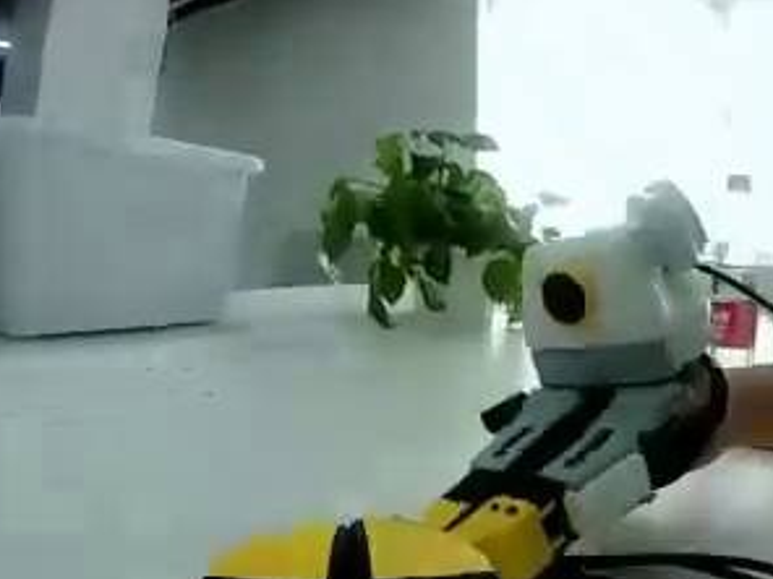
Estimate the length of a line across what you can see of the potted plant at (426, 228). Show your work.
Actual size ≈ 34.1 cm
Edge pixels: (322, 228), (531, 228)
Apparent size = 531 - 322 = 209 px
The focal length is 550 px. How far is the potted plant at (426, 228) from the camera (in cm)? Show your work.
Distance = focal length × actual size / apparent size = 550 × 34.1 / 209 = 89.7 cm
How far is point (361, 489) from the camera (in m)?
0.278
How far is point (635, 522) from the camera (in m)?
0.229
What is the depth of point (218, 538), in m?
0.215
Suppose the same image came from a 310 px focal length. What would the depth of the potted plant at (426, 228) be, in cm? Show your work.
Distance = focal length × actual size / apparent size = 310 × 34.1 / 209 = 50.6 cm
